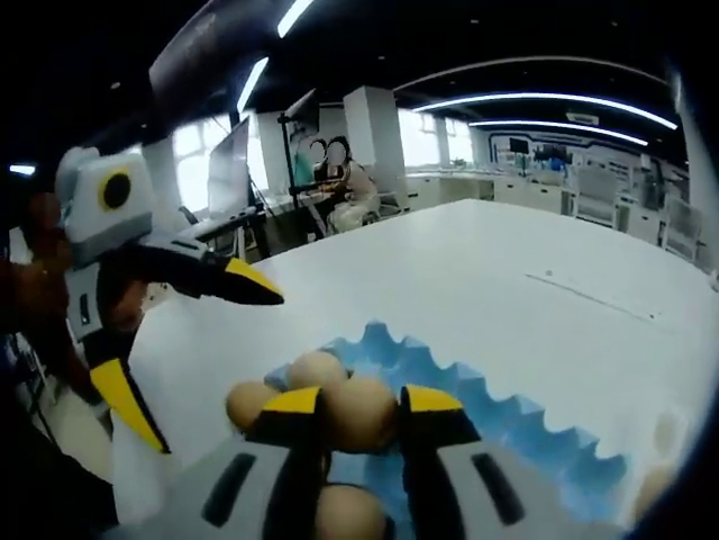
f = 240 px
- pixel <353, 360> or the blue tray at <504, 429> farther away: pixel <353, 360>
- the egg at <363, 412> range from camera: 0.097 m
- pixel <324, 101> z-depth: 3.945 m
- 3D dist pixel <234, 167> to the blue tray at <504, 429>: 0.697 m
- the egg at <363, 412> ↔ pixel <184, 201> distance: 4.575 m
